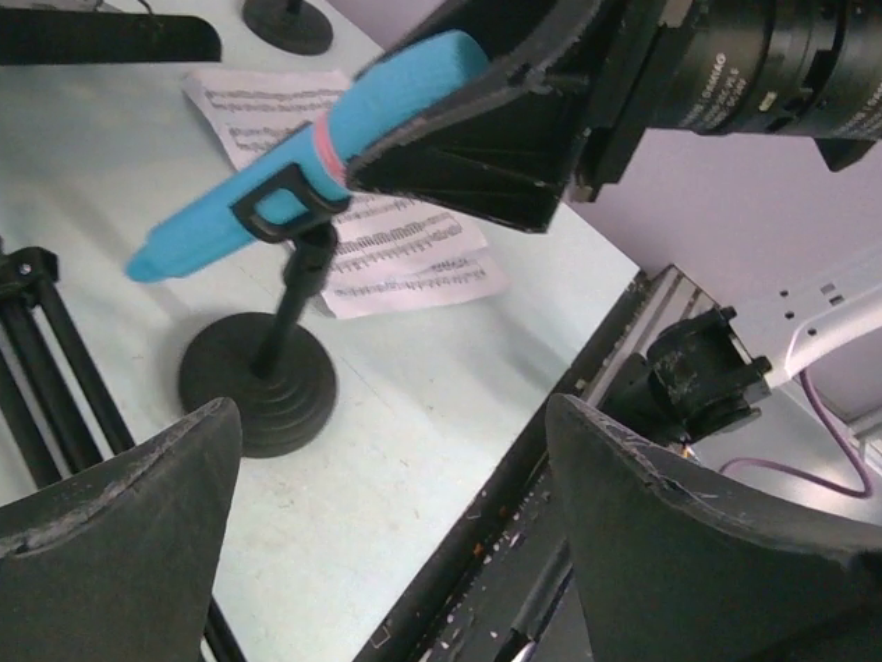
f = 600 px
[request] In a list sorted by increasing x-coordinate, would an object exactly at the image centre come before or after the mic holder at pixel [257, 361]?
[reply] after
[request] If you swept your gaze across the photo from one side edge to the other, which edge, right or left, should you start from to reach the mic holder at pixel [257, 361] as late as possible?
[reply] right
